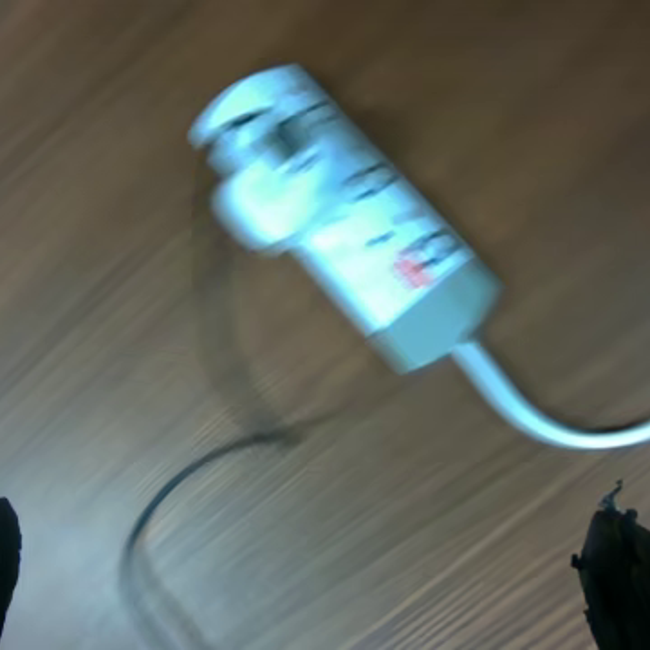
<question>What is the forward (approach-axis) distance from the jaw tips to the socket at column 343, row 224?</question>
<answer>25.8 cm.</answer>
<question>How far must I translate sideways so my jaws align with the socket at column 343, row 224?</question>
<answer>2.3 cm right.</answer>
